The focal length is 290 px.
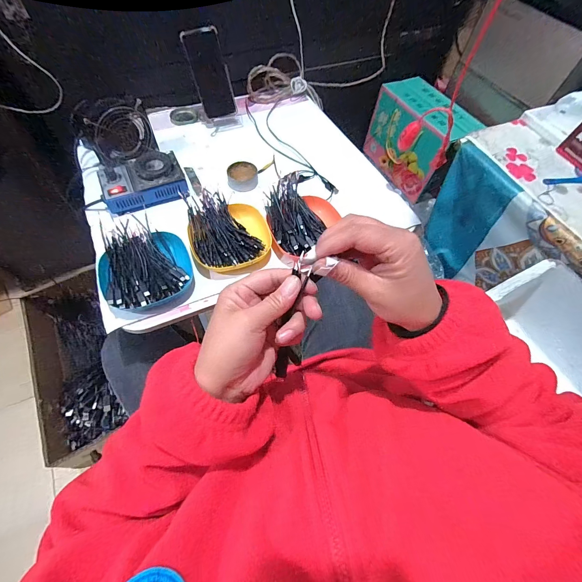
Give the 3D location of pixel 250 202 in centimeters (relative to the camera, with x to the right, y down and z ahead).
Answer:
(-7.6, -16.8, 55.6)

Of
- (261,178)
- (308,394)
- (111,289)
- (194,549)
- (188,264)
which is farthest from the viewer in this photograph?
(261,178)

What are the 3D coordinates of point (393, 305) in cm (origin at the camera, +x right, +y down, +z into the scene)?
(8.5, 1.2, 24.4)

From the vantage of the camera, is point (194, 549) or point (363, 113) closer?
point (194, 549)

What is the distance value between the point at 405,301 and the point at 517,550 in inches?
6.40

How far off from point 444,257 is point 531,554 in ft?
2.753

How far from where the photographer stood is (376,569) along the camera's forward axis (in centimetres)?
17.8

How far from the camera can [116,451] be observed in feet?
0.841

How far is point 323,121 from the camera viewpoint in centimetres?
75.8

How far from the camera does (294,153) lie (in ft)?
2.223

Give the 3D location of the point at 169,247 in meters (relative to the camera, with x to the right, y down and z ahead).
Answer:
(-0.209, -0.075, 0.509)

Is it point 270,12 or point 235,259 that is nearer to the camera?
point 235,259

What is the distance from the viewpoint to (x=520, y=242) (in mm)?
689

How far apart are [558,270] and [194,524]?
0.790 metres

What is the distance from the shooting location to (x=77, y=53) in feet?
1.989

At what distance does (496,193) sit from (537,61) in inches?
13.72

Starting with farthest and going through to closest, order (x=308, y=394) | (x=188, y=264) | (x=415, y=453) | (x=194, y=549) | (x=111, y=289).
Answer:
(x=188, y=264), (x=111, y=289), (x=308, y=394), (x=415, y=453), (x=194, y=549)

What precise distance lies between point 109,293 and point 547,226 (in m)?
0.816

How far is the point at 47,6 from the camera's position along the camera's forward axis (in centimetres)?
54.5

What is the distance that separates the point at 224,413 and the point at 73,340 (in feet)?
2.830

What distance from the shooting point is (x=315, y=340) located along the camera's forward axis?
1.817 feet

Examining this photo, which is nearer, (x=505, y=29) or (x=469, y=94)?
(x=505, y=29)

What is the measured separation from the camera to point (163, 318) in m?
0.459
